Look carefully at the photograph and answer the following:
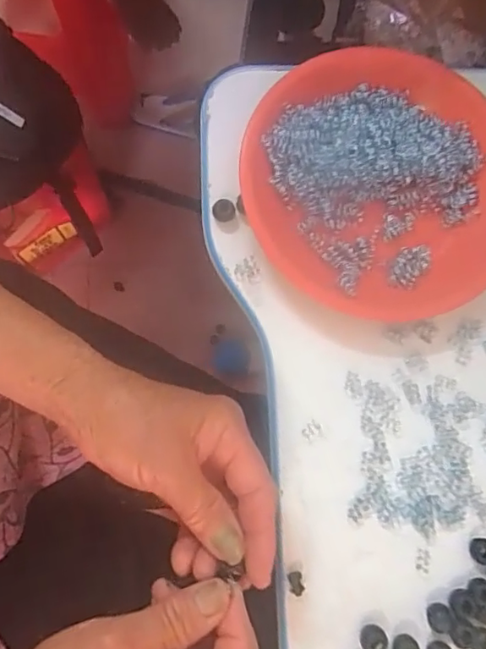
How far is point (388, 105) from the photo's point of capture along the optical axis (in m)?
0.376

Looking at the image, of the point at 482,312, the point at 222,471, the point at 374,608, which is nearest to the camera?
the point at 222,471

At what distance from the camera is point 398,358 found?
370 mm

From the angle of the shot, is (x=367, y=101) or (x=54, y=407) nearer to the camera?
(x=54, y=407)

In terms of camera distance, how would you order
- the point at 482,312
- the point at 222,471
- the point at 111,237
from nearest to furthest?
the point at 222,471, the point at 482,312, the point at 111,237

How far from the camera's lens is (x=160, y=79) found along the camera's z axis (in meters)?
1.084

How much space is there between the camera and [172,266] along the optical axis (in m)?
1.022

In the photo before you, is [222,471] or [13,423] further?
[13,423]

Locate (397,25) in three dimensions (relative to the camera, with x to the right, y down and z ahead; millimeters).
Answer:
(118, -227, 398)

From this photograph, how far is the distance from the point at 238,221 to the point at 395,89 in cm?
15.3

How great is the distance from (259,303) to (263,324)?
0.59 inches

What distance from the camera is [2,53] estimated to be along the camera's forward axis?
65.5 cm

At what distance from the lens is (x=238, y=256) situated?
0.372 metres

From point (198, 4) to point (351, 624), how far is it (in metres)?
0.994

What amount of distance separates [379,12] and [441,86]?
0.073 meters

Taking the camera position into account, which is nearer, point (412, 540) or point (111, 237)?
point (412, 540)

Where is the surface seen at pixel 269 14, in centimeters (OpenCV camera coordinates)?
(3.8, -45.3, 75.8)

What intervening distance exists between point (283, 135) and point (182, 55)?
805 millimetres

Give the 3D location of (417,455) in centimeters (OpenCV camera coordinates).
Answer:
(11.4, 8.5, 36.1)

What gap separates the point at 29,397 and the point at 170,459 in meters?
0.094

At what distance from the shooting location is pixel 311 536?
1.146ft

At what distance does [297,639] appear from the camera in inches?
13.25

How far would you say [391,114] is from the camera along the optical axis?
14.52 inches
